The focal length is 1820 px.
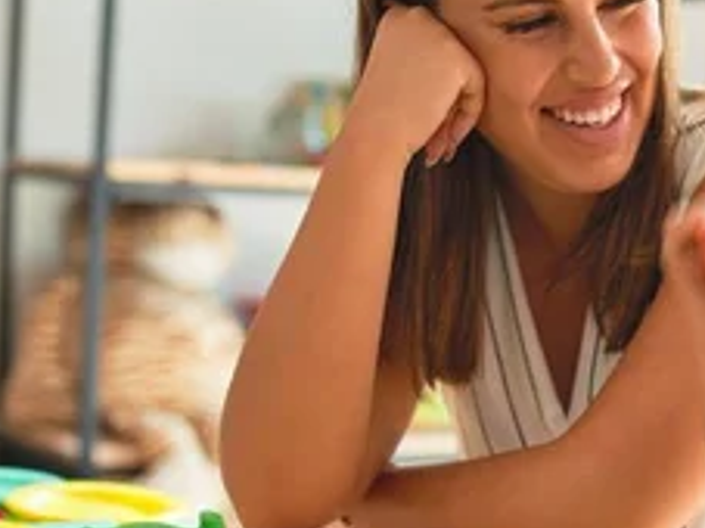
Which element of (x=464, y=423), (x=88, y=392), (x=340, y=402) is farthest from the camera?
(x=88, y=392)

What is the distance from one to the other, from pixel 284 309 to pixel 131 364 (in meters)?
1.63

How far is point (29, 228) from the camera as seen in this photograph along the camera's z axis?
3011 millimetres

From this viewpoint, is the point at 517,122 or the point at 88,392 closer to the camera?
the point at 517,122

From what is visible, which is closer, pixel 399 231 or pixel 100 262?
pixel 399 231

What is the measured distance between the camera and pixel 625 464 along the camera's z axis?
3.58 feet

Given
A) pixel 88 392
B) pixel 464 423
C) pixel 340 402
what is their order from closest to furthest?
pixel 340 402 → pixel 464 423 → pixel 88 392

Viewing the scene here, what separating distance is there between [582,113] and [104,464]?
1.65 metres

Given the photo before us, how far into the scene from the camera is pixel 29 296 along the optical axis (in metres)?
3.02

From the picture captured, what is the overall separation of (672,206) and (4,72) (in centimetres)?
190

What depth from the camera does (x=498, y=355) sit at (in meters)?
1.32

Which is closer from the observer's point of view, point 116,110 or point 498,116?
point 498,116

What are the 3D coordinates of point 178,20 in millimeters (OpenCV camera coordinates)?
(-288, -407, 3103)

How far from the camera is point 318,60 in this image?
3.22 metres

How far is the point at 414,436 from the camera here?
303cm

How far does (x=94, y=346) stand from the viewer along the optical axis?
8.76ft

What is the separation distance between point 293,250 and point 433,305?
152 mm

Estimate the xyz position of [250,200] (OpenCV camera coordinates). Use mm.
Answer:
(-175, -109, 3177)

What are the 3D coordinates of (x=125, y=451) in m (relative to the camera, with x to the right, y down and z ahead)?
(-0.34, 0.28, 2.77)

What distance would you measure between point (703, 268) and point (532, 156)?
38 cm

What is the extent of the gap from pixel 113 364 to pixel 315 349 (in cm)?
165

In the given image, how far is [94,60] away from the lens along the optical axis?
9.94 ft

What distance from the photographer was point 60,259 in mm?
3040
